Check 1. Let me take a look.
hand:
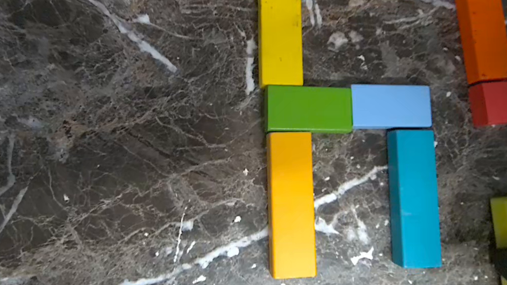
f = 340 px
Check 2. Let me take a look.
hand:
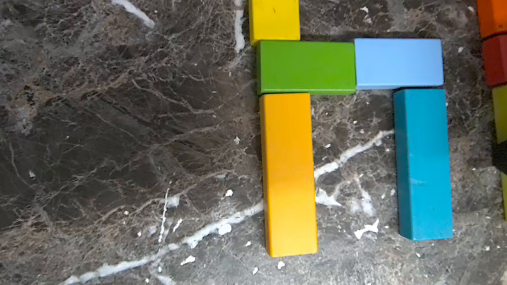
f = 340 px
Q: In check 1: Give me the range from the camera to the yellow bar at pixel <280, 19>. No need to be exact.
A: 24 cm, roughly.
